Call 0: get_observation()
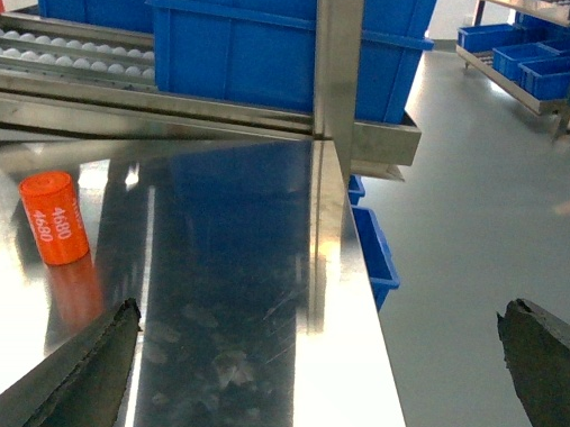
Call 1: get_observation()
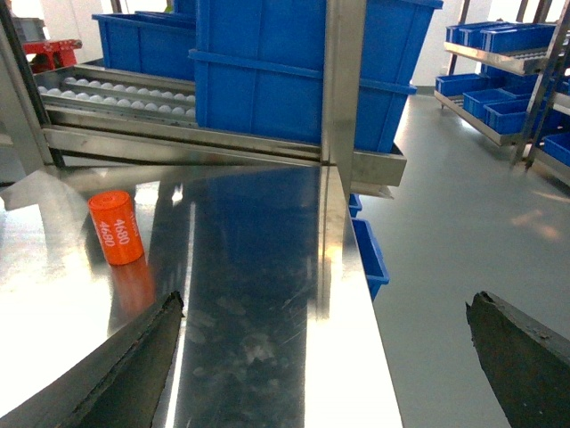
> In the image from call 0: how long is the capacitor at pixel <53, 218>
It's about 3.8 in long.
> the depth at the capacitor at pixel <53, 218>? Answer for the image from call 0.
I'd estimate 16.5 in.
